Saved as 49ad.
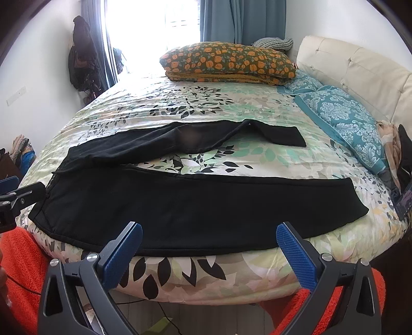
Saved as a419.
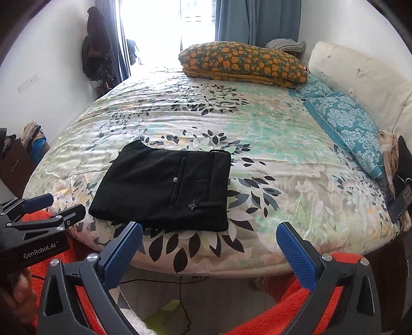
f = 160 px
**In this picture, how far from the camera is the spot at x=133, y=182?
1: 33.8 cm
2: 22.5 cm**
1

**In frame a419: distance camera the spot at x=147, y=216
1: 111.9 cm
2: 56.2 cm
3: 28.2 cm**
3

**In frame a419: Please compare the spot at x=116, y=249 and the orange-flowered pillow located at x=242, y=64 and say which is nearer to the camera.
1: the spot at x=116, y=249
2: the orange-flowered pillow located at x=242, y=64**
1

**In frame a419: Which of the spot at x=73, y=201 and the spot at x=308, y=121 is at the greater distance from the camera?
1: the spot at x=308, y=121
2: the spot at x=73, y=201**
1

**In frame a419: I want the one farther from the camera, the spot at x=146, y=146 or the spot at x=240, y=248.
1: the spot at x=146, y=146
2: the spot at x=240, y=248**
1

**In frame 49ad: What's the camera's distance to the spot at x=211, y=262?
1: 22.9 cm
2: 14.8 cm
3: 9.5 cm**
1

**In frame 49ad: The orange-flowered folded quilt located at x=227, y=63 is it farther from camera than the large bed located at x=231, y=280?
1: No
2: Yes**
2

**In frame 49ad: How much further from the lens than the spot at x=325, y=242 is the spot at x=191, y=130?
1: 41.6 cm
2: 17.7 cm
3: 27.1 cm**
3

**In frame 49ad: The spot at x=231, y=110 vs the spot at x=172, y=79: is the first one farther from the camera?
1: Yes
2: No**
2

